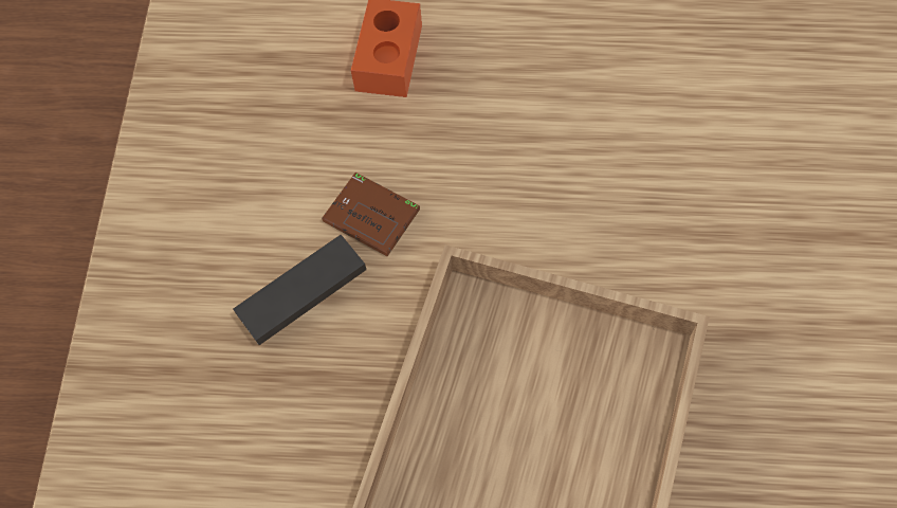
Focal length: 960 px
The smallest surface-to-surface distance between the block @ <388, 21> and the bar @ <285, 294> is 117 mm.
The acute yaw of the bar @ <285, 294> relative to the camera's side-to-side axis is 38 degrees.
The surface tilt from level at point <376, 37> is 1 degree.
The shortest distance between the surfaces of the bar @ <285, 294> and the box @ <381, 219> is 5 mm.
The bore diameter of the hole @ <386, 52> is 19 mm.
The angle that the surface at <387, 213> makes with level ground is 0 degrees.
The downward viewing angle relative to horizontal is 65 degrees.
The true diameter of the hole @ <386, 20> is 19 mm.
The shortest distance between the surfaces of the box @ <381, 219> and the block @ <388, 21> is 68 mm.
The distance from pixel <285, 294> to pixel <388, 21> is 220 mm.
